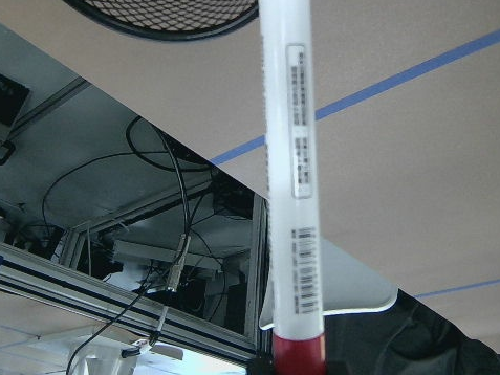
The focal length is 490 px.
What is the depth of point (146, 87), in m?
0.359
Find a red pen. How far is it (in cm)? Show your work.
Pixel: (292, 156)
Edge pixels: (267, 162), (315, 160)
Span in pixels = sqrt((315 - 267)^2 + (162 - 160)^2) = 48 px
True span: about 1.3 cm
Depth = focal length * true span / span in pixels = 490 * 1.3 / 48 = 13.3 cm
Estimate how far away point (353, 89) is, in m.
0.348
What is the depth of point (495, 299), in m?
0.660
